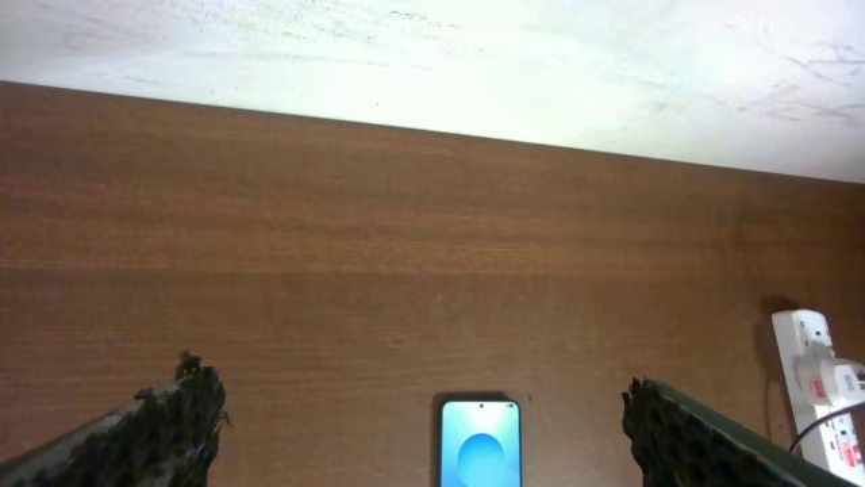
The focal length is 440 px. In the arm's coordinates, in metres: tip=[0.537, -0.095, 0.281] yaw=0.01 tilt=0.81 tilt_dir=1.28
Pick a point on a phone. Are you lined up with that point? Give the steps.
Phone: at (479, 451)
Spot straight below the gripper: (324, 388)
Gap right in the picture ≈ 0.134 m
Gap up in the picture ≈ -0.050 m
Picture right, in the arm's axes = (cos(yaw), sin(yaw)) = (cos(0.01), sin(0.01)) = (1.000, 0.010)
Picture up, in the arm's axes = (-sin(yaw), cos(yaw)) = (-0.010, 1.000)
Move = gap right × picture right + gap up × picture up = 0.134 × (1.000, 0.010) + (-0.050) × (-0.010, 1.000) = (0.135, -0.049) m
New position = tip + move = (0.537, -0.095) + (0.135, -0.049) = (0.672, -0.144) m
Distance to move = √(0.135² + (-0.049)²) = 0.144 m
Lined up (within 0.02 m)? 0.144 ≥ 0.02, so no
